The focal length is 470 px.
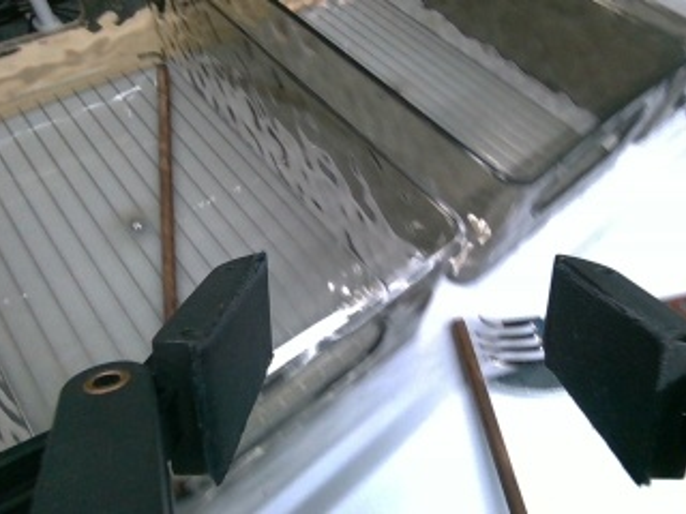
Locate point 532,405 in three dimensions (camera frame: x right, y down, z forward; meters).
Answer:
(0.083, 0.065, 0.199)

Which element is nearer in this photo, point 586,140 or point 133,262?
point 586,140

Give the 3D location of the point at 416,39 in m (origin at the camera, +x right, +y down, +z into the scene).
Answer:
(0.055, -0.160, 0.337)

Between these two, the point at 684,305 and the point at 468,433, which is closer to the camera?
the point at 468,433

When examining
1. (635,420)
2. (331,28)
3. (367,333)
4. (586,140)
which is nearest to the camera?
(635,420)

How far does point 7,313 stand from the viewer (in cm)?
20.9

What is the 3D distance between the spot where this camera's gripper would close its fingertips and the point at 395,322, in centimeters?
5.8

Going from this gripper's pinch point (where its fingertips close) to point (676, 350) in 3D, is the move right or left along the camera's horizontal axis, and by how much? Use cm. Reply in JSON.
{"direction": "right", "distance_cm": 3.0}

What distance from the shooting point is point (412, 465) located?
184 millimetres

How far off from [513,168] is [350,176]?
0.128 m

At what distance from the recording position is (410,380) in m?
0.203

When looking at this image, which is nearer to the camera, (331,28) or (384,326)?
(384,326)

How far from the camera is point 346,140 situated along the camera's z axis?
183 millimetres

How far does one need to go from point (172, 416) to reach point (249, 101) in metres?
0.197

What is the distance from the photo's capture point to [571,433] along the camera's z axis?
0.633 feet

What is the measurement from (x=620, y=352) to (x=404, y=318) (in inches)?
4.09

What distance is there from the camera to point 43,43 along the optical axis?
270 millimetres

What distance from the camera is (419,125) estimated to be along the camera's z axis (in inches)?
7.23

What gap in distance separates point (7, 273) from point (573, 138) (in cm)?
32.1

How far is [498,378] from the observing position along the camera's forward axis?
0.671 ft

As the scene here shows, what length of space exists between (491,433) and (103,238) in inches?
7.90

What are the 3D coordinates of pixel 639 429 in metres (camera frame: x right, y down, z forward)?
(0.044, 0.026, 0.066)

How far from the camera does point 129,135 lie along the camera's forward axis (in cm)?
26.9

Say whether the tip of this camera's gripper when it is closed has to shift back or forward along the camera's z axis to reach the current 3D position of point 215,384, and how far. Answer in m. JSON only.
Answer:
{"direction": "back", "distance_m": 0.039}

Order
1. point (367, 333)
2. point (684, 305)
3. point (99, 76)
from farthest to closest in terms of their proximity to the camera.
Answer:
point (99, 76) > point (684, 305) > point (367, 333)

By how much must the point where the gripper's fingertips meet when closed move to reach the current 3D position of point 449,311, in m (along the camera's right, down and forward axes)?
(0.035, 0.019, 0.108)

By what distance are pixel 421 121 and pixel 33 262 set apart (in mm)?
188
